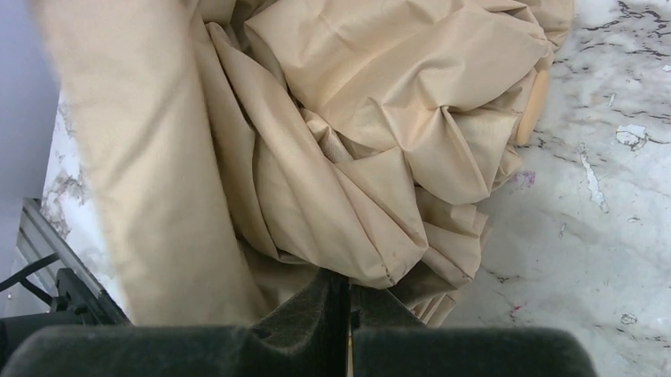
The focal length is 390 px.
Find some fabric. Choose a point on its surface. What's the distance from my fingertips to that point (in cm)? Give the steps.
Where the fingertips would meet: at (352, 261), depth ≈ 14.9 cm
Fabric: at (302, 125), depth ≈ 10.5 cm
Ahead = object depth - fingertip depth = 10.5 - 14.9 = -4.4 cm
Right of the fingertips ≈ -1.2 cm
Down from the fingertips ≈ -4.3 cm
Straight-line distance = √(ahead² + right² + down²) = √((-4.4)² + (-1.2)² + (-4.3)²) = 6.3 cm
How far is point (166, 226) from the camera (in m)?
0.10
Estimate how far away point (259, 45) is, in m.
0.11
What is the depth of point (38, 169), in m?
0.51
